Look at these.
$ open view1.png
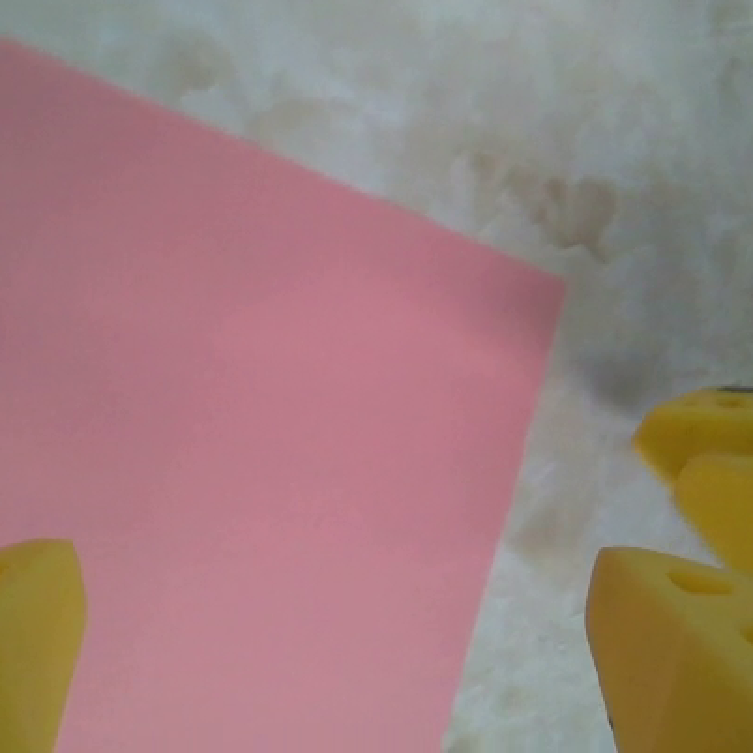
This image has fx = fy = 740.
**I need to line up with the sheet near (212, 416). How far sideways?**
3.0 centimetres to the left.

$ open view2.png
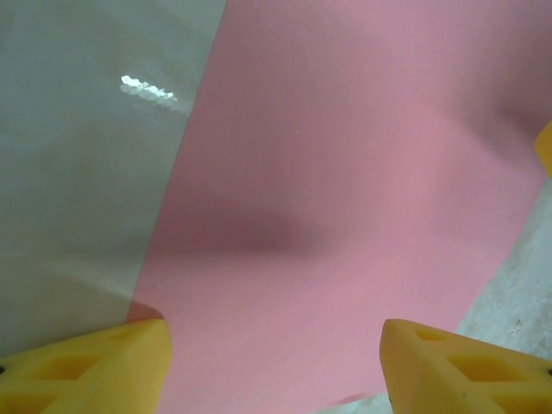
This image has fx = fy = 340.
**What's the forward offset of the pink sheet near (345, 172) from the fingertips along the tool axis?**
Approximately 3.5 centimetres.

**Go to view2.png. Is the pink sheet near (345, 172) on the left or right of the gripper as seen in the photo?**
Right.

